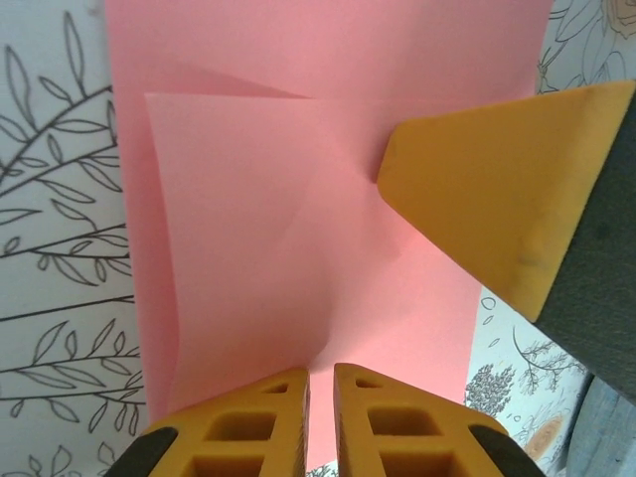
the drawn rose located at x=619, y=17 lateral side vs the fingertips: Right
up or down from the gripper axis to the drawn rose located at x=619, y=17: Up
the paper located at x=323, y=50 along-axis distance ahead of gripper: 6 mm
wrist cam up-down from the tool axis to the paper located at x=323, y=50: 72 mm up
